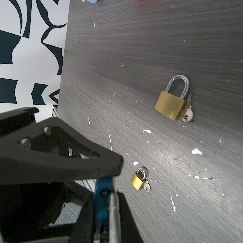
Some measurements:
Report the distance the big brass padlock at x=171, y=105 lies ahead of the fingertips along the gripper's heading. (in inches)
4.4
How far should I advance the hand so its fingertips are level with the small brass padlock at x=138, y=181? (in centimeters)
10.3
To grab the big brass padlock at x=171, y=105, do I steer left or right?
right
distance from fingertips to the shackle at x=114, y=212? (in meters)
0.026
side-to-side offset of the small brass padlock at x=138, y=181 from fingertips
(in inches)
right by 2.3
